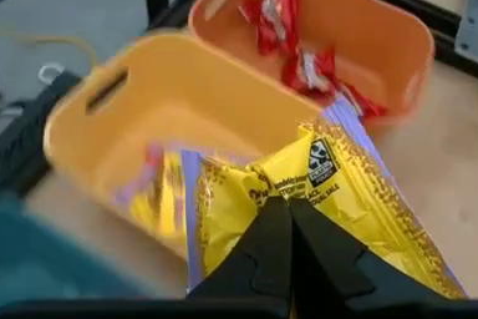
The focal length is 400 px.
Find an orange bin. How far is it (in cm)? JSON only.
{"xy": [173, 92], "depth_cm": 36.1}
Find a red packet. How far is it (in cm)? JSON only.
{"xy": [270, 11], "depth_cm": 40.5}
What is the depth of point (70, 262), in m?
0.24
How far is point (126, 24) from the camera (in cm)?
164.9
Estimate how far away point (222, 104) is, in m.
0.35
